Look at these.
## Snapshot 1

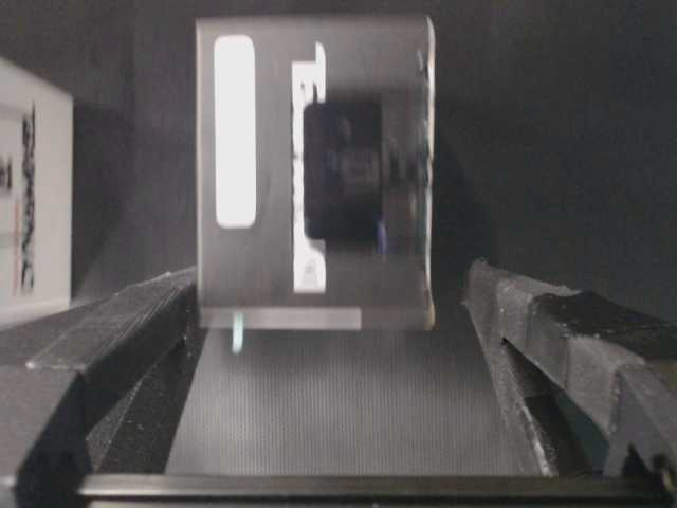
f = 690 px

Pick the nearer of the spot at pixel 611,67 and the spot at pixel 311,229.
The spot at pixel 311,229
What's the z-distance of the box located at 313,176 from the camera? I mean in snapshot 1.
13.5 centimeters
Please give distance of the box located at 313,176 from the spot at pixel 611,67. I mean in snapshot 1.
10.3 centimeters
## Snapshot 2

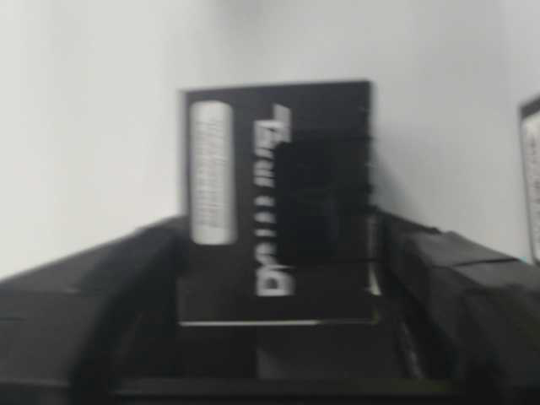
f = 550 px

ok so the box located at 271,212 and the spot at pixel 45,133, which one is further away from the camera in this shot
The spot at pixel 45,133
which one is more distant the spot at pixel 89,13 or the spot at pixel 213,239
The spot at pixel 89,13
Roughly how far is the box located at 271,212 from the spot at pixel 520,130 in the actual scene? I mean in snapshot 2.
9.8 centimeters
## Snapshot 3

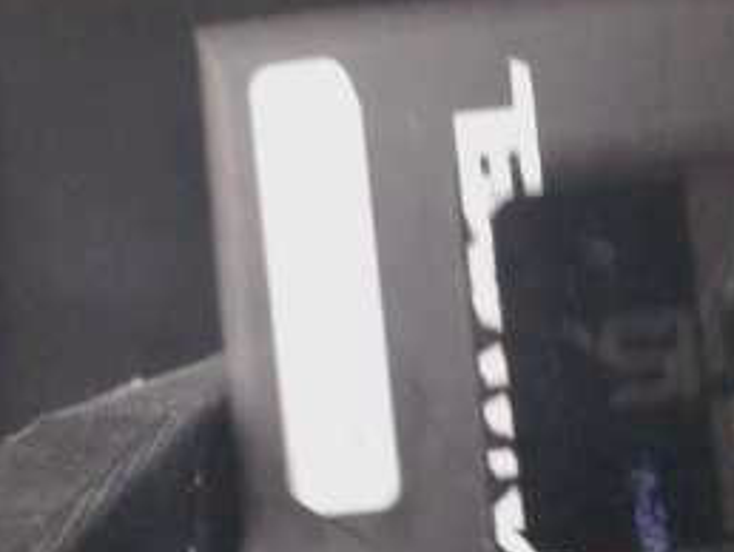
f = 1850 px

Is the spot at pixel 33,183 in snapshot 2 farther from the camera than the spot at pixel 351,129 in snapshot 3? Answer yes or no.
Yes
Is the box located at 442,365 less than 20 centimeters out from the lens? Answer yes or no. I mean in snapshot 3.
Yes
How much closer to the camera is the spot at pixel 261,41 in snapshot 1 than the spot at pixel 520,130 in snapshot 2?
4.4 centimeters
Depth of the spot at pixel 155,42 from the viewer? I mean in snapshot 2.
19.1 centimeters
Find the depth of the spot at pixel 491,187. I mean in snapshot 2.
18.1 centimeters
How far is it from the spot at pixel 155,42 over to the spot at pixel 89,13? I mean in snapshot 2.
2.6 centimeters
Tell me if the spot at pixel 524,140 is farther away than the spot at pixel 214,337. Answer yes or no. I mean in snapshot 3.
No
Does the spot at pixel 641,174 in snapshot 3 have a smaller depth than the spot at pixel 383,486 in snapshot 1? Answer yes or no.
No
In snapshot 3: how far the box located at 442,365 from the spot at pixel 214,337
6.8 centimeters
